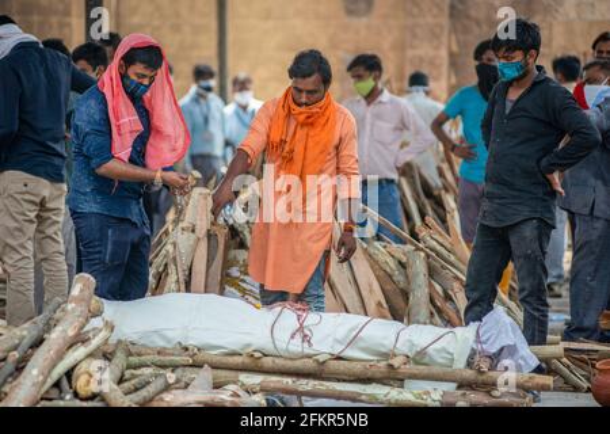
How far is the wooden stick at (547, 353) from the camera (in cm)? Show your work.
Endpoints: (531, 350), (564, 348)
Actual size ≈ 18.9 cm
Size in pixels = √((564 - 531)² + (350 - 348)²) = 33 px
Focal length ≈ 2900 px
Distance = focal length · actual size / size in pixels = 2900 · 18.9 / 33 = 1660.9 cm
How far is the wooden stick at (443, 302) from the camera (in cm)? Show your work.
Endpoints: (429, 287), (462, 324)
Actual size ≈ 33.4 cm
Size in pixels = √((462 - 429)² + (324 - 287)²) = 50 px
Distance = focal length · actual size / size in pixels = 2900 · 33.4 / 50 = 1937.2 cm
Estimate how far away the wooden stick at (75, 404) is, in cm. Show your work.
Endpoints: (37, 404), (104, 403)
Actual size ≈ 31.7 cm
Size in pixels = √((104 - 37)² + (404 - 403)²) = 67 px
Distance = focal length · actual size / size in pixels = 2900 · 31.7 / 67 = 1372.1 cm
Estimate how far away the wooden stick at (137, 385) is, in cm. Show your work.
Endpoints: (121, 390), (161, 373)
Actual size ≈ 21.3 cm
Size in pixels = √((161 - 121)² + (390 - 373)²) = 43 px
Distance = focal length · actual size / size in pixels = 2900 · 21.3 / 43 = 1436.5 cm
